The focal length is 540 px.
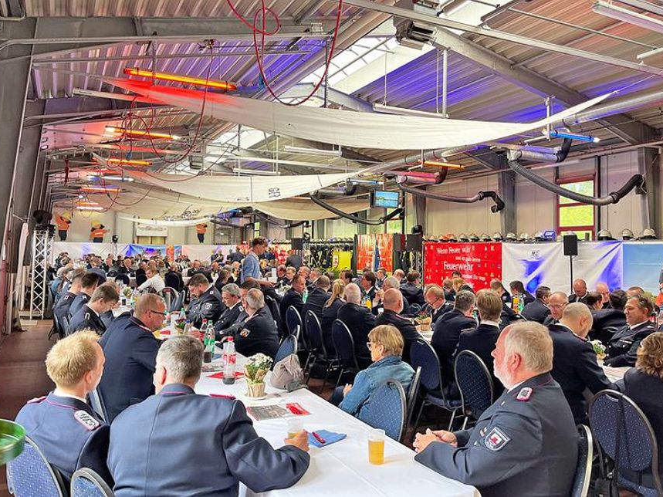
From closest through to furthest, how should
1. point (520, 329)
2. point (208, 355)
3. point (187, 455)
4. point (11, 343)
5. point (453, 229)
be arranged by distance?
point (187, 455), point (520, 329), point (208, 355), point (11, 343), point (453, 229)

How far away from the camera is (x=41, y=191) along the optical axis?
43.6ft

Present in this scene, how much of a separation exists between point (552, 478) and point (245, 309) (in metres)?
3.82

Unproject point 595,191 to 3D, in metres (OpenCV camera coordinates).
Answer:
(6.13, -1.32, 12.58)

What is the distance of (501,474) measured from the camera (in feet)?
6.14

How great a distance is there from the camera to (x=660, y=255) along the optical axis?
922cm

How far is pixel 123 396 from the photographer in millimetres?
3352

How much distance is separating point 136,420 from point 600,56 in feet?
18.2

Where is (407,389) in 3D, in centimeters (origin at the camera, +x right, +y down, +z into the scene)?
(44, 82, 315)

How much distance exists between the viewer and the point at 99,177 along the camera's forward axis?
14.1 m

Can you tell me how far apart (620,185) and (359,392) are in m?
11.2

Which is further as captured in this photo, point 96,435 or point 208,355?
point 208,355

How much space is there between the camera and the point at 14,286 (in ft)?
35.5

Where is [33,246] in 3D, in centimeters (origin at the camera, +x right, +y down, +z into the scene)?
(-684, -4, 1258)

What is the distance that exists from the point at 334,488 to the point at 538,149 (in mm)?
10110

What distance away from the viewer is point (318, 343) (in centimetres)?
639

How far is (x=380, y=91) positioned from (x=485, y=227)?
6.53 metres

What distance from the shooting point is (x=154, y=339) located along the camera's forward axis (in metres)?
3.48

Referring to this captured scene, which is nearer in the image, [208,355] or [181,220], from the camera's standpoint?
[208,355]

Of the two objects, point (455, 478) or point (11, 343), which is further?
point (11, 343)

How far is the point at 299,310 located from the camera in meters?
7.53

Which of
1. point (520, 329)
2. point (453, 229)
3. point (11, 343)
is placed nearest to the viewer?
point (520, 329)

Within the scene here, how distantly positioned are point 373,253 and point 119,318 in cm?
1377
